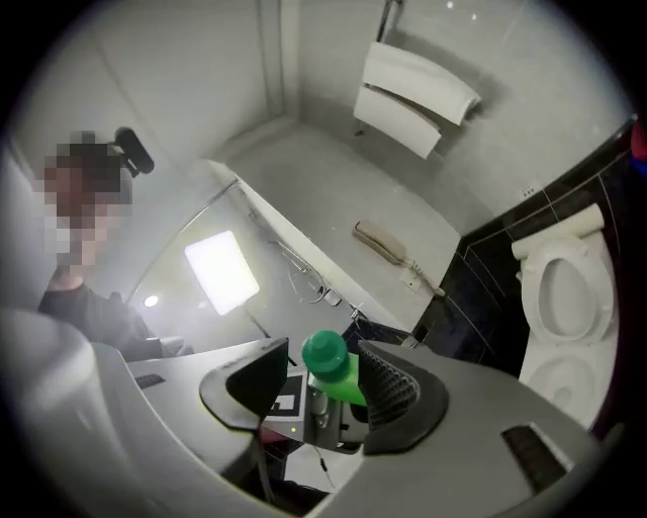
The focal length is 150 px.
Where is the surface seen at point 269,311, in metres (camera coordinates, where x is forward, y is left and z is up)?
(1.078, 0.428, -0.381)

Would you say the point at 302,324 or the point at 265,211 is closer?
the point at 265,211

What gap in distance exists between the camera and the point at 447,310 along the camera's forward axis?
1.739ft

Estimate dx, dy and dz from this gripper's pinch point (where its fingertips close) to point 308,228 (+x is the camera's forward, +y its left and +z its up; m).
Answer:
(0.475, 0.061, 0.179)

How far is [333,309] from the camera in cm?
115.7

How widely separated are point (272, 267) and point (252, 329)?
50.9 cm

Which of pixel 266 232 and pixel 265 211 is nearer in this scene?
pixel 265 211

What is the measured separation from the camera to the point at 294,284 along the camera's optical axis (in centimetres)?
107.2

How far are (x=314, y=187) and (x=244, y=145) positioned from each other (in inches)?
20.25

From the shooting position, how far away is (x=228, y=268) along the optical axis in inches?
29.47

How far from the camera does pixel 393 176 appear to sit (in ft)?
2.310

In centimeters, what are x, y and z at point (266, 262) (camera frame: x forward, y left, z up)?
(110.6, 45.2, -1.5)

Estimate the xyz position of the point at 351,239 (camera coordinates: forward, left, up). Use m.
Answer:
(0.582, -0.097, 0.082)

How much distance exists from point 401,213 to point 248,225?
111.9cm

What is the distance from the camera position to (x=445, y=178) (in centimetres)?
51.2

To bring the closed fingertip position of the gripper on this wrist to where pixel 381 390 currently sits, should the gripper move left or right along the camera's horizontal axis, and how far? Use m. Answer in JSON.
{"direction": "right", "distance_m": 0.037}

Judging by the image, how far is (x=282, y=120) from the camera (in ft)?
2.410

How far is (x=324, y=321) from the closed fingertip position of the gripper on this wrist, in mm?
1106

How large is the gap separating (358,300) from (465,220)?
661 mm

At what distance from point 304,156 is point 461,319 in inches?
42.82

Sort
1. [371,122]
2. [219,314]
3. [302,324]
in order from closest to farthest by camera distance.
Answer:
[371,122] < [219,314] < [302,324]

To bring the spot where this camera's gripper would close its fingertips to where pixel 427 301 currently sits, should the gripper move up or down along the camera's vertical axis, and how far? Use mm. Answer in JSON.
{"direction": "down", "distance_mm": 113}

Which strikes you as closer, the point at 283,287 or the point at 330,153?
the point at 330,153

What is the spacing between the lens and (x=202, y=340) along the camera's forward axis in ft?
3.220

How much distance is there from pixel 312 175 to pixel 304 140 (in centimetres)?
30.9

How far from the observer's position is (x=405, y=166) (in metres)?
0.614

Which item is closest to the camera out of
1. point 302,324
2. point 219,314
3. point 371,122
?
point 371,122
